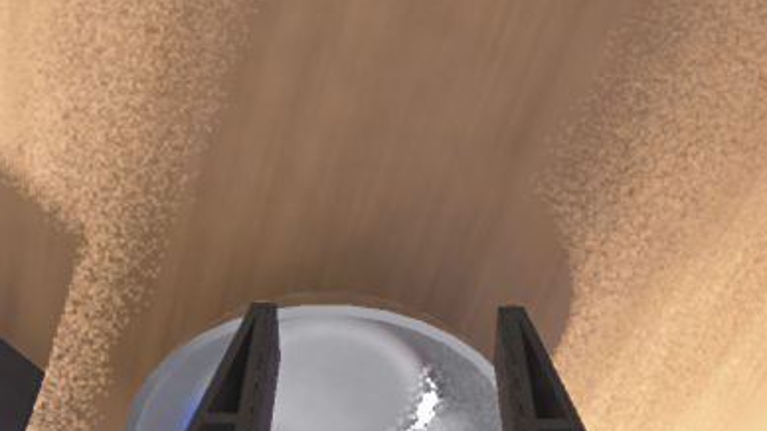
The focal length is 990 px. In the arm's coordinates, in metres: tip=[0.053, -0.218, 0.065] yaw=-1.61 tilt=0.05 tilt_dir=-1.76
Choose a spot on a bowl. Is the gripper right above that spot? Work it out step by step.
Bowl: at (340, 400)
Spot straight below the gripper: (370, 113)
Gap right in the picture ≈ -0.009 m
Gap up in the picture ≈ -0.087 m
Picture right, in the arm's axes = (cos(yaw), sin(yaw)) = (cos(-1.61), sin(-1.61)) = (-0.039, -0.999)
Picture up, in the arm's axes = (-sin(yaw), cos(yaw)) = (0.999, -0.039)
Move = gap right * picture right + gap up * picture up = -0.009 * (-0.039, -0.999) + (-0.087) * (0.999, -0.039) = (-0.087, 0.012) m
New position = tip + move = (0.053, -0.218) + (-0.087, 0.012) = (-0.034, -0.206) m
Distance to move = sqrt((-0.087)^2 + 0.012^2) = 0.088 m
Lined up (within 0.02 m)? 0.088 >= 0.02, so no
